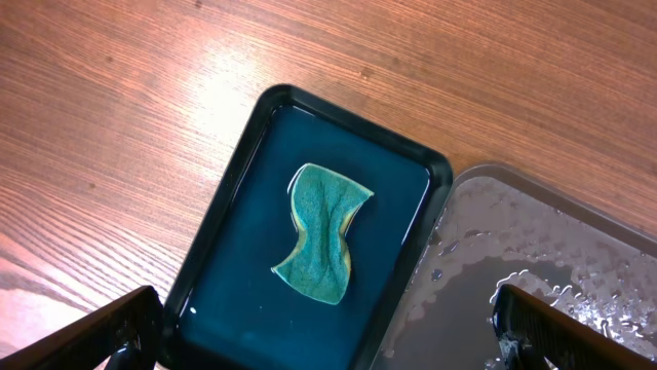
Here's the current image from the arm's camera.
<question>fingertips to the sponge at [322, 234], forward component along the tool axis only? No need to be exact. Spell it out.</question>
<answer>One hundred seventy-eight millimetres.</answer>
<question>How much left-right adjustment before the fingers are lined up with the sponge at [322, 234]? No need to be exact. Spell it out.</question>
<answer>Left: five millimetres.</answer>
